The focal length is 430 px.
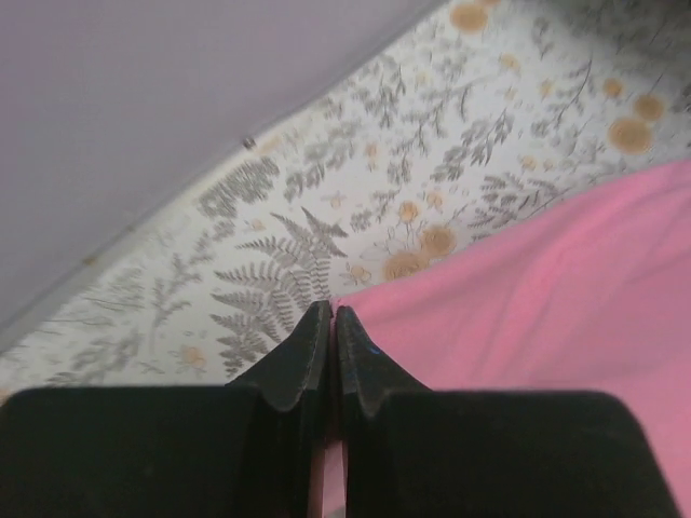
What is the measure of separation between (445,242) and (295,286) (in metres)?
0.138

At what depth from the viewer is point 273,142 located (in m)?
0.404

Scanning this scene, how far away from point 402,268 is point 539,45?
0.286 m

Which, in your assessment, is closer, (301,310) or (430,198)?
(301,310)

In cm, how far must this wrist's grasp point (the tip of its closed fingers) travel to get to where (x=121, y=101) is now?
24.2

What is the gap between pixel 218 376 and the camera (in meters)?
0.343

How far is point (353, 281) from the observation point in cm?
36.5

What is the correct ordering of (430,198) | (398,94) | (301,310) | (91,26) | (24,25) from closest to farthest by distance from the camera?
(24,25) → (91,26) → (301,310) → (430,198) → (398,94)

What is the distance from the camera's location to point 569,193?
38.9cm

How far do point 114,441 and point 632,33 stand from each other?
0.583 m

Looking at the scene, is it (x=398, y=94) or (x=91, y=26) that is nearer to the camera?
(x=91, y=26)

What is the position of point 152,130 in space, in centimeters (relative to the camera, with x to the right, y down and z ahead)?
(-14.4, -10.4, 32.9)

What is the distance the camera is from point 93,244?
0.376 m

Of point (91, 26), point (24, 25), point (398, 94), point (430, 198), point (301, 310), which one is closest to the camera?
point (24, 25)

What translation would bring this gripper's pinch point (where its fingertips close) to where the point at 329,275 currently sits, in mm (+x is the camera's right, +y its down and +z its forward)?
(-5, -7, 217)

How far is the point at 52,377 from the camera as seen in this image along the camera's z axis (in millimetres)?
342

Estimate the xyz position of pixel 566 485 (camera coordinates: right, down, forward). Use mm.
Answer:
(16, 16, 29)

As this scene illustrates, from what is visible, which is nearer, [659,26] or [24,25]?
[24,25]

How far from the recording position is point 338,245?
0.375m

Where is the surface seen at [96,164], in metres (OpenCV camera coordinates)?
(-0.181, -0.074, 0.317)

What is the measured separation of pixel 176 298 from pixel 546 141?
37.2cm

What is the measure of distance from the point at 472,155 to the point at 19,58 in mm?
347

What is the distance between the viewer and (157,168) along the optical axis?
1.196ft

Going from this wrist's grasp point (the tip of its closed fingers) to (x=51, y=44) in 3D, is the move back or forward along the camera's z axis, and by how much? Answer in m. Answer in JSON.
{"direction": "forward", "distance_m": 0.084}

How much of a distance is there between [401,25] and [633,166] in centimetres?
27.1

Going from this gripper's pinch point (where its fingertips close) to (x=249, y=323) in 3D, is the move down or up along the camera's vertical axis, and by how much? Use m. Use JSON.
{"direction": "down", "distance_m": 0.033}

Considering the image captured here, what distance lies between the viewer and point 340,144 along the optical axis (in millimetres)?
403
